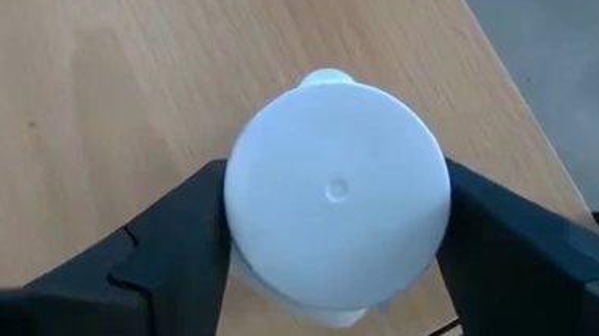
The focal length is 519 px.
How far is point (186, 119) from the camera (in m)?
0.175
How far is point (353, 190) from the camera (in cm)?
8.6
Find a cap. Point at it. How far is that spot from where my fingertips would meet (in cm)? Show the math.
Where the fingertips would meet: pixel (337, 179), depth ≈ 10.9 cm
Cap: pixel (247, 235), depth ≈ 8.6 cm
Ahead = object depth - fingertip depth = 8.6 - 10.9 = -2.3 cm
Right of the fingertips ≈ -1.7 cm
Down from the fingertips ≈ 0.5 cm
Distance = sqrt(ahead^2 + right^2 + down^2) = sqrt((-2.3)^2 + (-1.7)^2 + 0.5^2) = 2.9 cm
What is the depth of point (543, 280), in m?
0.066
